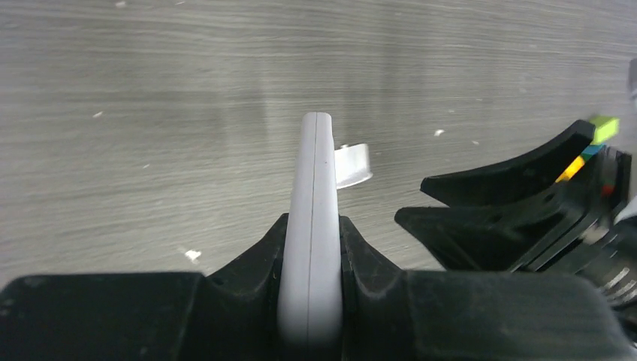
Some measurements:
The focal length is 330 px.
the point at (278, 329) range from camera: 3.0 in
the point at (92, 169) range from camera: 8.8 in
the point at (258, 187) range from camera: 11.1 in
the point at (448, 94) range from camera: 13.8 in
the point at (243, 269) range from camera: 3.3 in
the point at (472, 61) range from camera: 13.9 in
